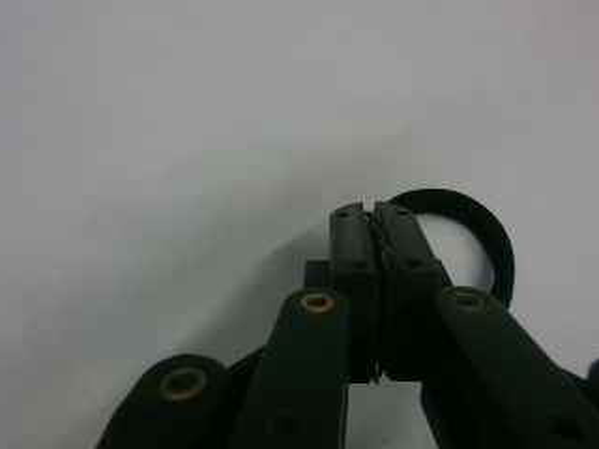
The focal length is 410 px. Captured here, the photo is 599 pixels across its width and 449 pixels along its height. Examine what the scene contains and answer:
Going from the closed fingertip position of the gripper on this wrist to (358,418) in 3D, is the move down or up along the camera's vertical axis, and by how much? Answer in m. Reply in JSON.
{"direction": "down", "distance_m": 0.043}

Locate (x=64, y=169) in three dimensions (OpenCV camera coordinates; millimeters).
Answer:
(-72, -17, 129)

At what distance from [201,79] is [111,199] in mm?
52

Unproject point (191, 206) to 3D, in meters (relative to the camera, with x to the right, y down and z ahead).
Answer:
(-0.032, -0.005, 0.125)

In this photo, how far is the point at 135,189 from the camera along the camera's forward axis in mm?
127

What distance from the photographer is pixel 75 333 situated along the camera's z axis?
110 millimetres

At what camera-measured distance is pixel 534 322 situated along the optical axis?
0.364ft

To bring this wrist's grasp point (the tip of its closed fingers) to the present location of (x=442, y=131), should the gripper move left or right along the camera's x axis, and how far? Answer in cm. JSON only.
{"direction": "right", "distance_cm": 3.1}

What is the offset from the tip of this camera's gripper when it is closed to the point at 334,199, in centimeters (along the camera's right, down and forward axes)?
(-0.8, -1.4, 1.4)

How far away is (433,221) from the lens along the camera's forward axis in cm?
11.4

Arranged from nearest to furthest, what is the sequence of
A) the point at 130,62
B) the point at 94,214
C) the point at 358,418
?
the point at 358,418
the point at 94,214
the point at 130,62

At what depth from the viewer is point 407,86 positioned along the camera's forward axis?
14.4 centimetres

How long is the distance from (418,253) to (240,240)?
0.186 ft

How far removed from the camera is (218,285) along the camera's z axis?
0.377 feet

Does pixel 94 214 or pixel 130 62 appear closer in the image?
pixel 94 214

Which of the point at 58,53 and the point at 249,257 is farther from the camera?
the point at 58,53

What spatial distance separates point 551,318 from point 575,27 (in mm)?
126

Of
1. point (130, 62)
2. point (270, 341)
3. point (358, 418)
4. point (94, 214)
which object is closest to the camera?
point (270, 341)

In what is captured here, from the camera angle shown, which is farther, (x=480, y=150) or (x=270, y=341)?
(x=480, y=150)

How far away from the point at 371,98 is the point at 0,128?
0.122 m

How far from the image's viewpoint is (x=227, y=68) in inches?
5.77

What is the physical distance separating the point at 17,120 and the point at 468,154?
148 mm

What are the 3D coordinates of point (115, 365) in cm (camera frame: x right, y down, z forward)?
(-4.7, 3.6, 10.7)

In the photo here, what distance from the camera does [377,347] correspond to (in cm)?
8.1

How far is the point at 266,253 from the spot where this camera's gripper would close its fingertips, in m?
0.029

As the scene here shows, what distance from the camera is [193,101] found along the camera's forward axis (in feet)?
0.460

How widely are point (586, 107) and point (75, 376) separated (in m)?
0.186
